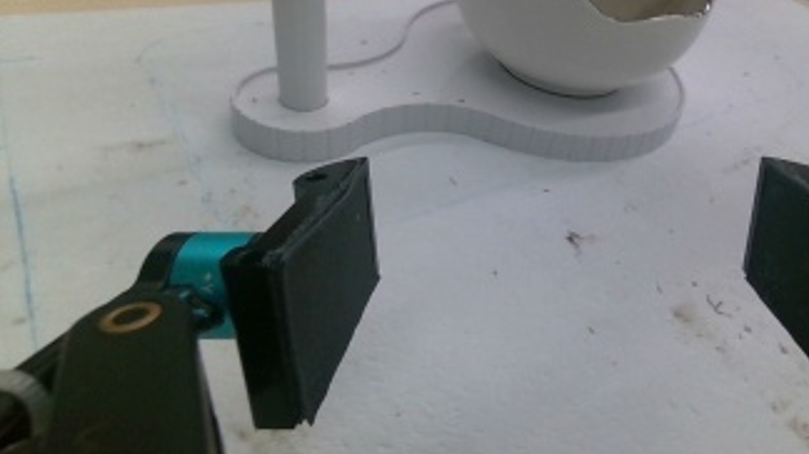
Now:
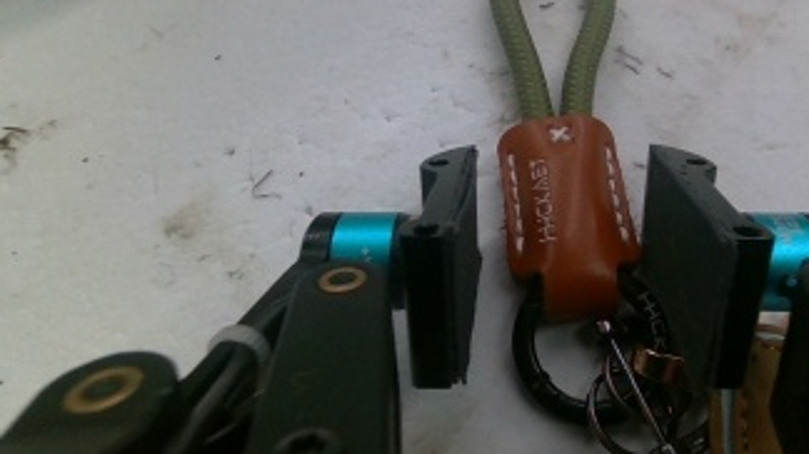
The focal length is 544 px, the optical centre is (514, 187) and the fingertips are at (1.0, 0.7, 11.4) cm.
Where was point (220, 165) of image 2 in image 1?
[692, 289]
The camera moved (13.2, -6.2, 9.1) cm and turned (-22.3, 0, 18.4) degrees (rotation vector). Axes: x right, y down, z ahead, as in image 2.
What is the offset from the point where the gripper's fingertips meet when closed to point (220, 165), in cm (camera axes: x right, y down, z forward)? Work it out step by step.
In image 1: (692, 289)
Lens distortion: small
With the camera's turn undone = (692, 289) rotated by (22.3, 0, -18.4) degrees = (685, 14)
Disparity in x = 685 - 220 = 465 px
Pixels from centre = 685 - 514 = 171 px
Depth = (focal length · move right - pixels from centre · move ahead) / disparity = (544 · 13.2 - 171 · 9.1) / 465 = (7180.8 - 1556.1) / 465 = 5624.7 / 465 = 12.1 cm
Right of the camera = (x - centre x) · depth / focal length = (220 - 514) · 12.1 / 544 = -6.5 cm
Down from the camera = (y - centre y) · depth / focal length = (165 - 187) · 12.1 / 544 = -0.5 cm
From the fingertips = (right, down, depth) - fingertips = (-6.5, -0.5, 12.1) - (1.0, 0.7, 11.4) = (-7.5, -1.2, 0.7) cm
Between the fingers? no
